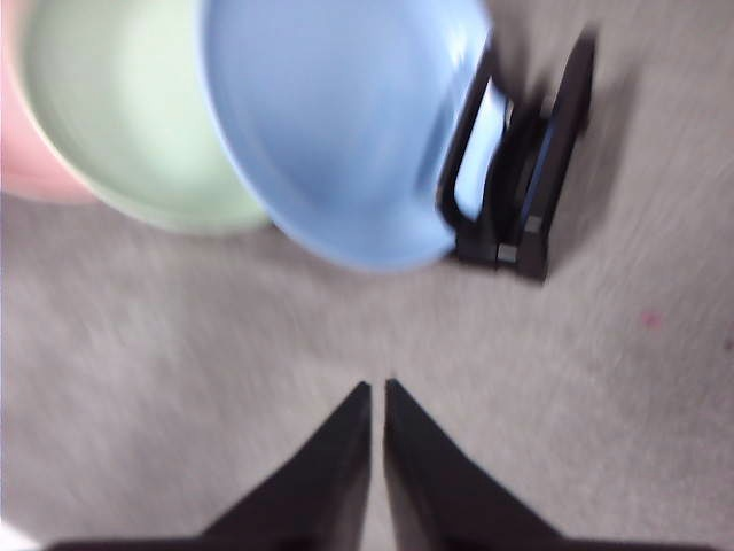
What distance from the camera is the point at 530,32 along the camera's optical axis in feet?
1.23

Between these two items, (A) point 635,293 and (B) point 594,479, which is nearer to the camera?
(B) point 594,479

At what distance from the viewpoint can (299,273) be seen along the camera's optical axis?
1.160 ft

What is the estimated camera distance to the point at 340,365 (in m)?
0.32

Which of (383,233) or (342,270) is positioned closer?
(383,233)

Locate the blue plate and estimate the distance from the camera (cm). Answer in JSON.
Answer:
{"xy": [334, 127], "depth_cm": 28.6}

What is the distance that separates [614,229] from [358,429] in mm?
259

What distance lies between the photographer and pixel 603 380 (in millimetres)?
275

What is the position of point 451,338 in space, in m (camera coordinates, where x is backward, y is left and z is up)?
(-0.308, -0.045, -0.038)

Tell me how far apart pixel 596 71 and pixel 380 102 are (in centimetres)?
15.3

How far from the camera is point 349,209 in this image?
288 millimetres

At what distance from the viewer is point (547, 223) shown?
249 mm

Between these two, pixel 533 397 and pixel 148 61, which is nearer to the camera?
pixel 533 397

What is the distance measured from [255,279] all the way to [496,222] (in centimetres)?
16.9

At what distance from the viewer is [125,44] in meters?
0.32

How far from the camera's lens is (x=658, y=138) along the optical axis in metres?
0.32

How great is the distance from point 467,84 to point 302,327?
0.19m

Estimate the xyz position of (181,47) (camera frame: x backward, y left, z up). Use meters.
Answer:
(-0.344, 0.128, 0.150)
